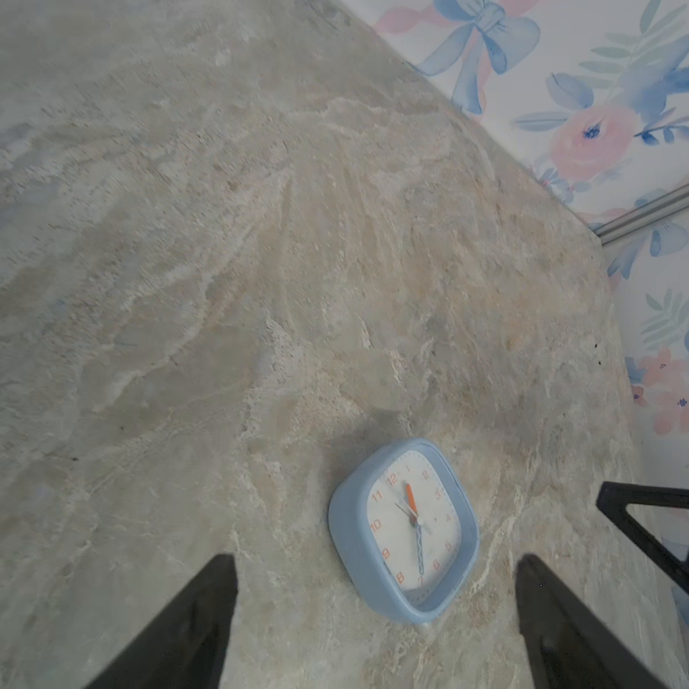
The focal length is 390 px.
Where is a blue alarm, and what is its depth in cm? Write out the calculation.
Position in the image: (403, 522)
Edges: (345, 566), (468, 501)
Apparent size = √((468 − 345)² + (566 − 501)²) = 139 px
Actual size ≈ 9.6 cm
Distance = focal length × actual size ÷ apparent size = 390 × 9.6 ÷ 139 = 26.9 cm
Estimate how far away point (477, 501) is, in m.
0.35
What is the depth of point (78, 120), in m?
0.21
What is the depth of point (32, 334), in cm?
17.8
